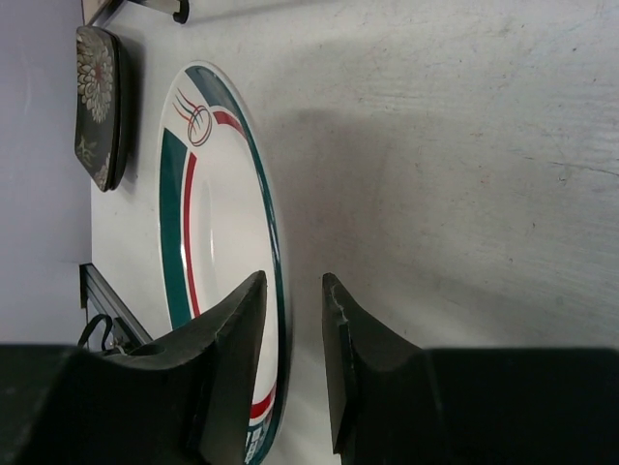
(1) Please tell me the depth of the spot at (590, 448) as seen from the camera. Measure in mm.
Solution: The camera is 29 millimetres from the spot at (590, 448).
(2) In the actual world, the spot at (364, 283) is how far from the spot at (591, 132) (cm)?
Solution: I'd say 13.1 centimetres.
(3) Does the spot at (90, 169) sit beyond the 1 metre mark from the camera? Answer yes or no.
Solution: No.
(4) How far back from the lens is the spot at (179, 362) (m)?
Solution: Its depth is about 0.061 metres.
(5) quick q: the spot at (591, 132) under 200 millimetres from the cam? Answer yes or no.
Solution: Yes.
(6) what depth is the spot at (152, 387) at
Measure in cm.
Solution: It's about 4.7 centimetres away.
